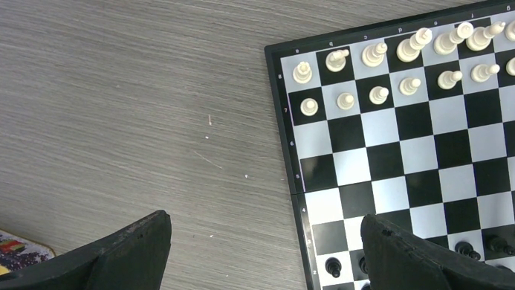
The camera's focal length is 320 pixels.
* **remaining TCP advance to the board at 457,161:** 0.122 m.
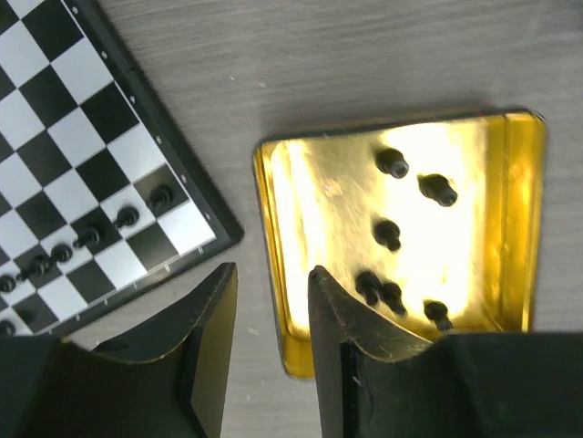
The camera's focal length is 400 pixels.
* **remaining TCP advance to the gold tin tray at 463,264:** 0.084 m.
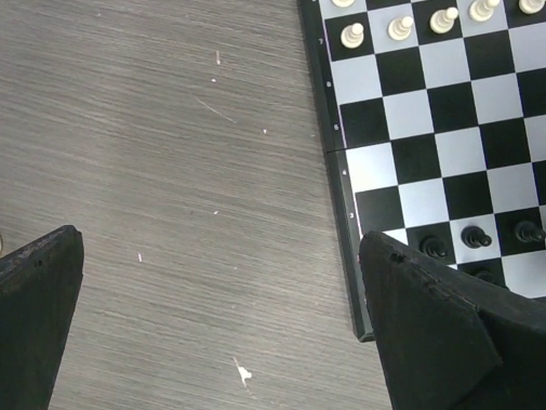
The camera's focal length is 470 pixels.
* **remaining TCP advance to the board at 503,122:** 0.162 m.
